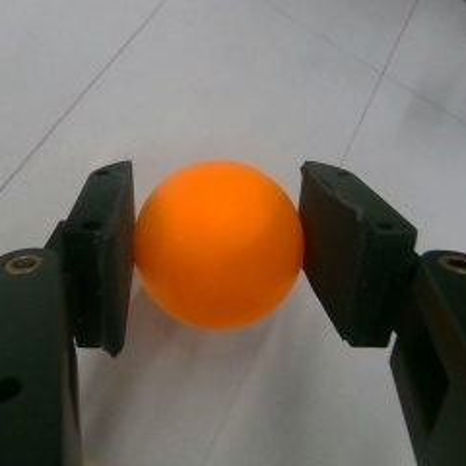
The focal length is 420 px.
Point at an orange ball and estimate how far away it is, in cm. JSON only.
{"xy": [218, 241], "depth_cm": 7.7}
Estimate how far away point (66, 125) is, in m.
0.14
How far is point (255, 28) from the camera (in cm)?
17.4
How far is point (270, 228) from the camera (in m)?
0.08
